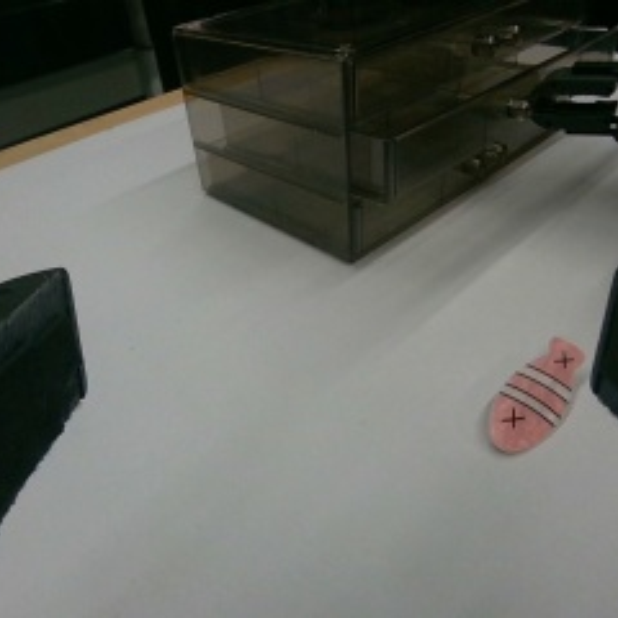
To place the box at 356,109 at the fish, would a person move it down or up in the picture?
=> Down
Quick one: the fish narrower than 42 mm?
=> Yes
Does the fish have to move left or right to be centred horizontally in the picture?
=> Left
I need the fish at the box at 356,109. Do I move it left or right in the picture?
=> Left
